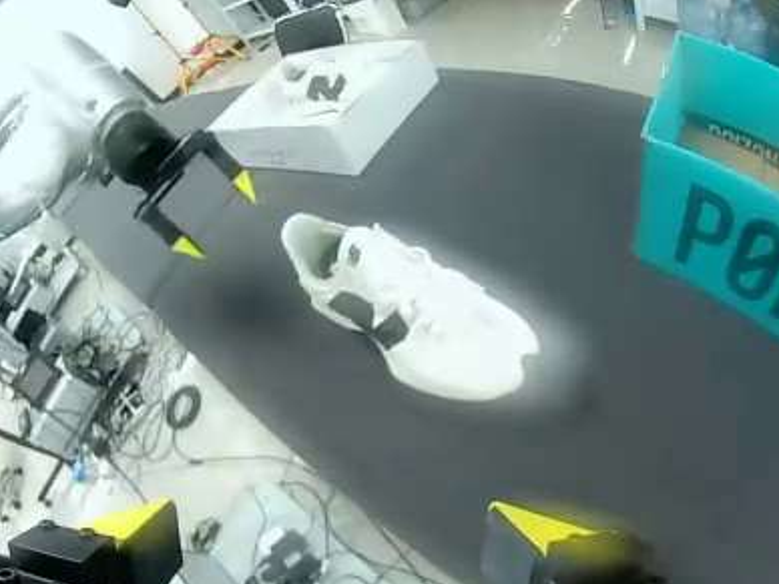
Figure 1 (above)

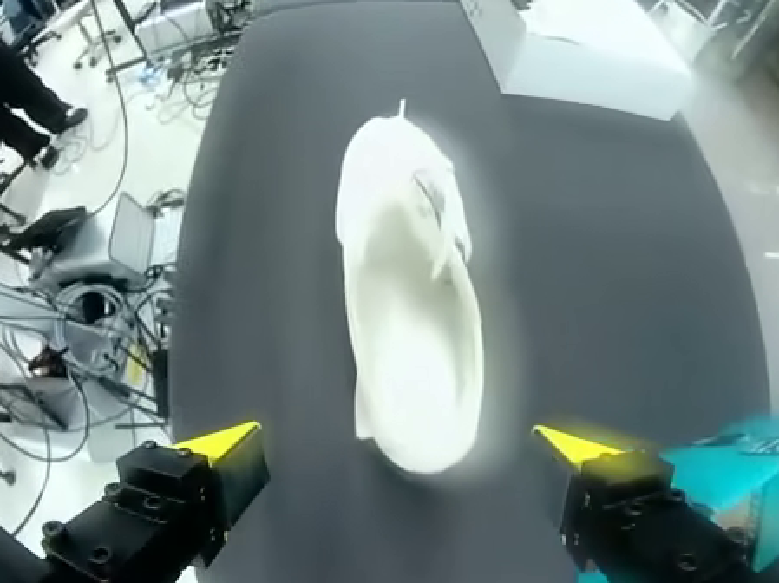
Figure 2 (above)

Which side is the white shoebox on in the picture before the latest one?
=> left
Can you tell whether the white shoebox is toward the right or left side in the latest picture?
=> right
